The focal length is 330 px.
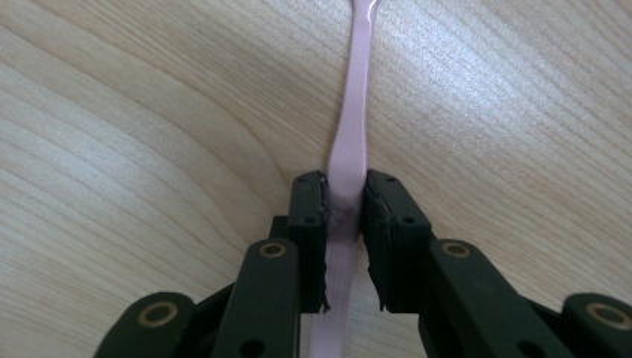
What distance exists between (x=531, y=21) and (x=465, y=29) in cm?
1.8

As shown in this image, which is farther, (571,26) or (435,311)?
(571,26)

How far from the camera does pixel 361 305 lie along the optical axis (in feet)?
0.384

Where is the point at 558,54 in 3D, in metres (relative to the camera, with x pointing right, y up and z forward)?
(0.071, 0.036, 0.094)

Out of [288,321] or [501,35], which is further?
[501,35]

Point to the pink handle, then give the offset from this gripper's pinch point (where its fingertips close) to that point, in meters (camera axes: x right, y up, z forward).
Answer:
(351,134), offset (0.002, 0.020, -0.014)

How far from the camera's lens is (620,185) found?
10.5 centimetres

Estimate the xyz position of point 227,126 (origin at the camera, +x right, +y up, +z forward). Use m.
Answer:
(-0.028, 0.017, 0.104)

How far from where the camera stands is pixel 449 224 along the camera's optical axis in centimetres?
11.1

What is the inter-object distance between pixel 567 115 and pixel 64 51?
0.514ft

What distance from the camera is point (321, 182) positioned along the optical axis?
87 millimetres

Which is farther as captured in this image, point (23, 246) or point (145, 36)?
point (23, 246)

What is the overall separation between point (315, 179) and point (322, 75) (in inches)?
1.35

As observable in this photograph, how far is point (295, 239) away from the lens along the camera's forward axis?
72mm

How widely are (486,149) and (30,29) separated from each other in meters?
0.146

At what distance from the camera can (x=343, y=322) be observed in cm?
10.8

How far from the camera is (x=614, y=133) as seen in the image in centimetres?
10.0

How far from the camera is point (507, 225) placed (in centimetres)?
11.0
